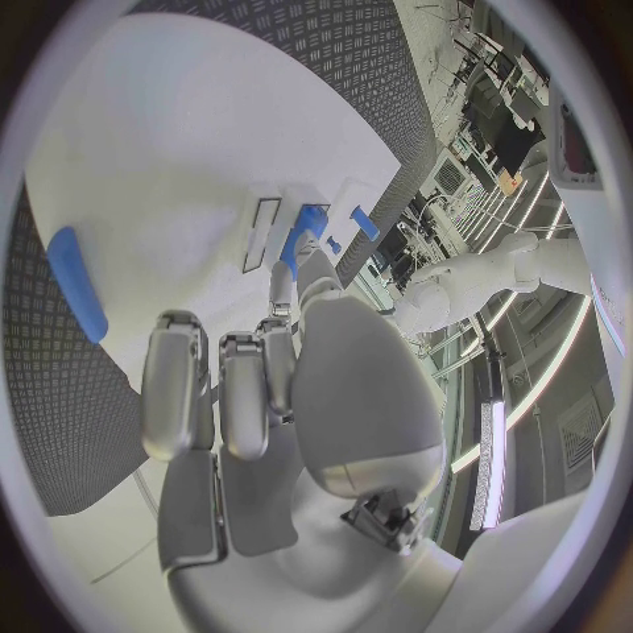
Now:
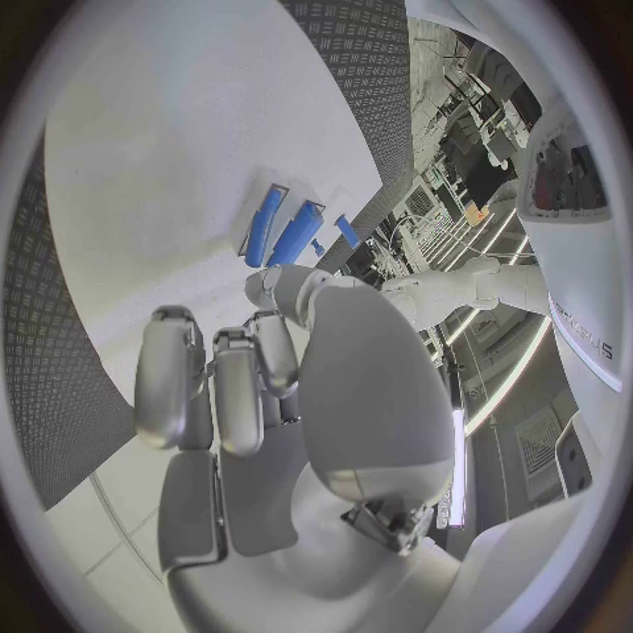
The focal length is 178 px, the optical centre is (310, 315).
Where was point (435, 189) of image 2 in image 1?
[464, 160]
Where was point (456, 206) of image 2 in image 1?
[488, 175]
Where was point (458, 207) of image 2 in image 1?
[490, 177]
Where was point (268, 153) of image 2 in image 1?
[251, 168]
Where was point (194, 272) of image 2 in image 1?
[204, 293]
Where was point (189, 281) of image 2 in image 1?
[201, 302]
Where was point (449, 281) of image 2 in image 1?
[483, 265]
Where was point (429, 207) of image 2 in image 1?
[460, 180]
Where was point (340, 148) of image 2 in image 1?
[338, 138]
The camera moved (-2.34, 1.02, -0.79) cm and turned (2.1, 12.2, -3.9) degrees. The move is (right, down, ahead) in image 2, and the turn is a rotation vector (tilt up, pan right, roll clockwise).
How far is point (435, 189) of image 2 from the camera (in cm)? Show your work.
Match in image 1: (464, 160)
Lens distortion: too large to triangulate
Estimated depth ≈ 219.0 cm
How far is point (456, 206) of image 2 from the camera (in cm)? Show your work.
Match in image 1: (488, 175)
Lens distortion: too large to triangulate
Estimated depth ≈ 212.1 cm
